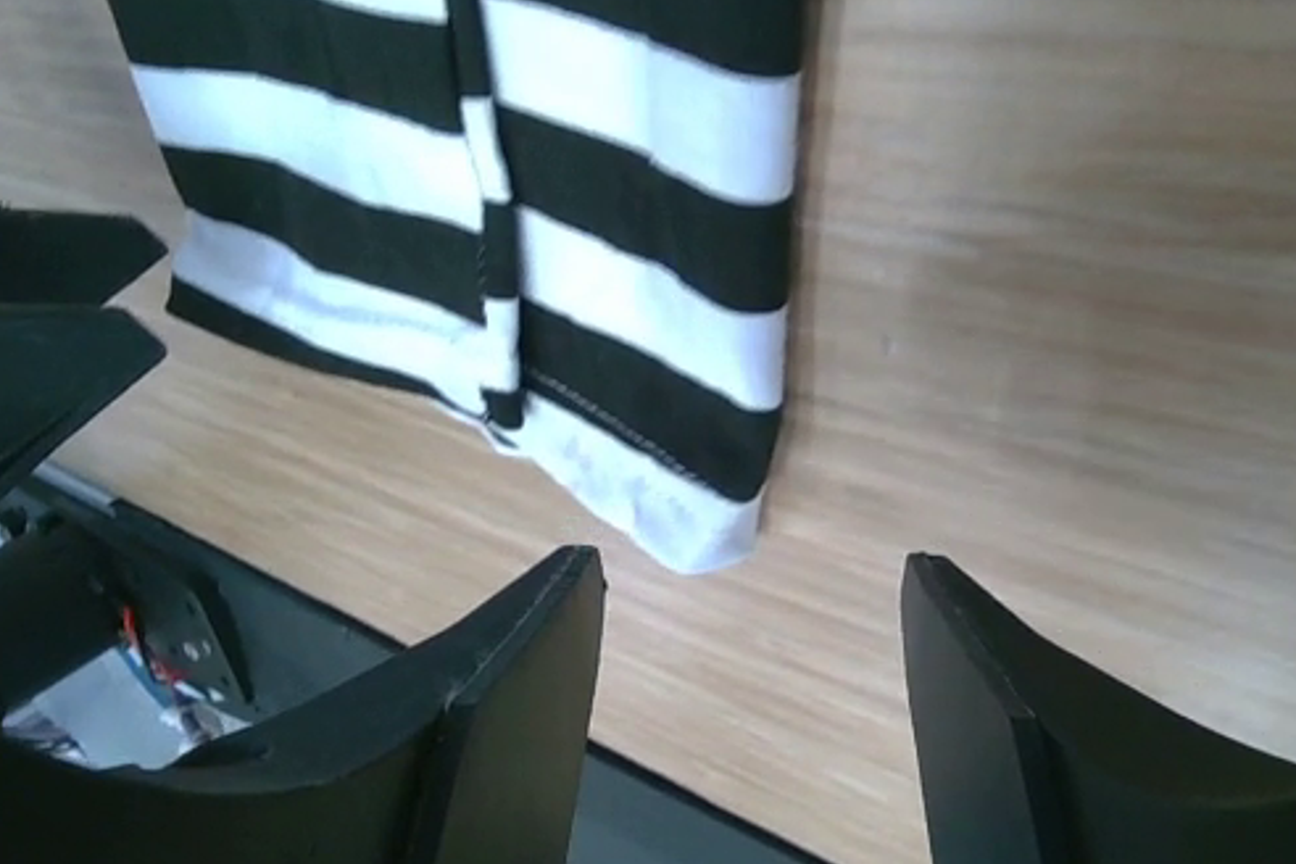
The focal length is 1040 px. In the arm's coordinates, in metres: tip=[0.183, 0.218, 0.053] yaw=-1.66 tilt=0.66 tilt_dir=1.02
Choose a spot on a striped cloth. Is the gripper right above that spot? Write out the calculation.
Striped cloth: pixel (464, 61)
Where the gripper would land: (887, 436)
Error right in the image: about -0.082 m
Error up in the image: about 0.053 m
Image right, in the arm's axes = (cos(yaw), sin(yaw)) = (cos(-1.66), sin(-1.66)) = (-0.089, -0.996)
Image up, in the arm's axes = (-sin(yaw), cos(yaw)) = (0.996, -0.089)
Move = error right * image right + error up * image up = -0.082 * (-0.089, -0.996) + 0.053 * (0.996, -0.089) = (0.060, 0.077) m
New position = tip + move = (0.183, 0.218) + (0.060, 0.077) = (0.243, 0.295) m
Distance to move = sqrt(0.060^2 + 0.077^2) = 0.098 m
Lined up (within 0.02 m)? 0.098 >= 0.02, so no
